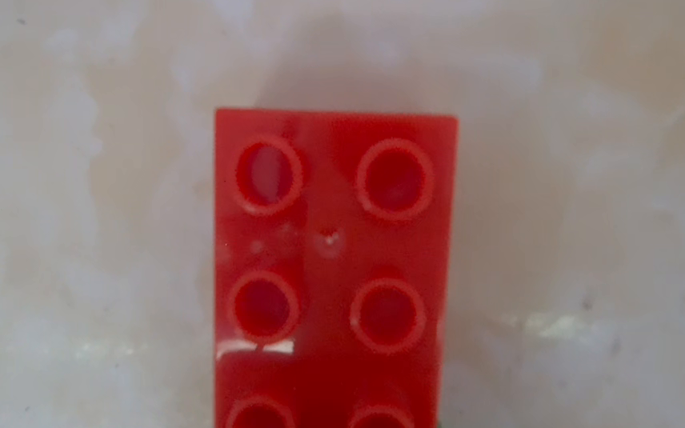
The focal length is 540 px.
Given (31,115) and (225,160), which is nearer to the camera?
(225,160)

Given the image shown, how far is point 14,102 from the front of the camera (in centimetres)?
9.3

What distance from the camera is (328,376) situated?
0.232 ft

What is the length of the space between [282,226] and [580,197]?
5.0 centimetres

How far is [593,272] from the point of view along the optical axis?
3.51 inches

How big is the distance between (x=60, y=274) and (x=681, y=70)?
108 mm

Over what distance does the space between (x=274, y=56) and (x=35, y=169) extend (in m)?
0.046

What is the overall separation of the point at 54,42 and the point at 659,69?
0.098 meters

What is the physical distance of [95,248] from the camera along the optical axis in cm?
9.4

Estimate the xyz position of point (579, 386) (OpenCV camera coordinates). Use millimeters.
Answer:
(40, 27, 91)

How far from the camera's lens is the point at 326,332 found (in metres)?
0.070

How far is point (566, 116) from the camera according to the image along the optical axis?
87mm

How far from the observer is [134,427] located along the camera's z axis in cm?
9.7

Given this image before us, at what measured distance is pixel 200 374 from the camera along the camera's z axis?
0.095 m

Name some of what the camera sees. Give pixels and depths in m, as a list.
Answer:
- red brick (335, 292): 0.070 m

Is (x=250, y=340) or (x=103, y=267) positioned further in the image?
(x=103, y=267)

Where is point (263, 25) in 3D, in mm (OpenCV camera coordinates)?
(-13, -28, 89)
